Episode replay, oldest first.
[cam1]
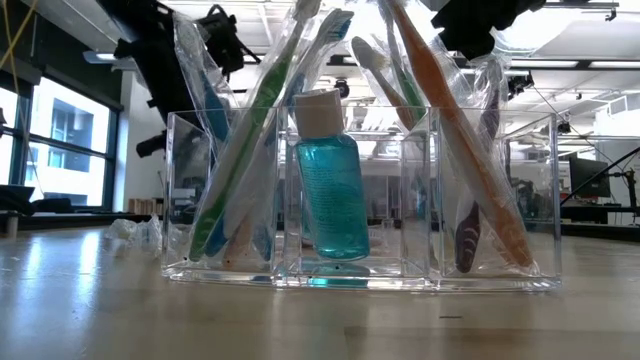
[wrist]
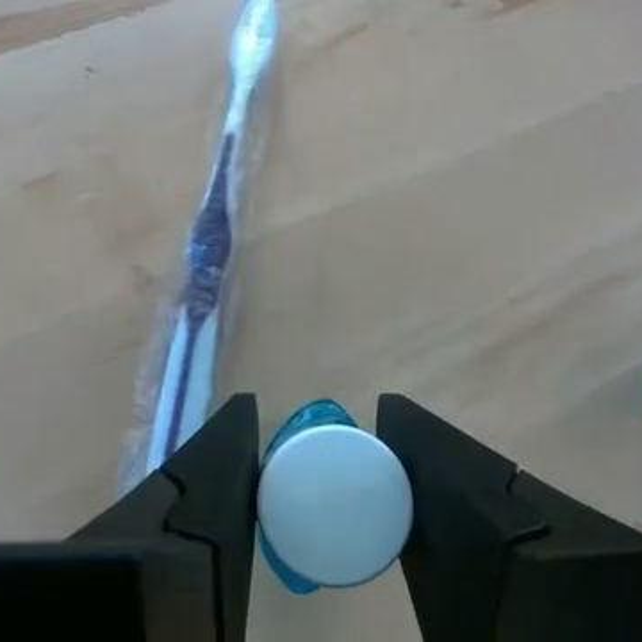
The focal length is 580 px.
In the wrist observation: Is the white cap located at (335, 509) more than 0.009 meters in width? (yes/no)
yes
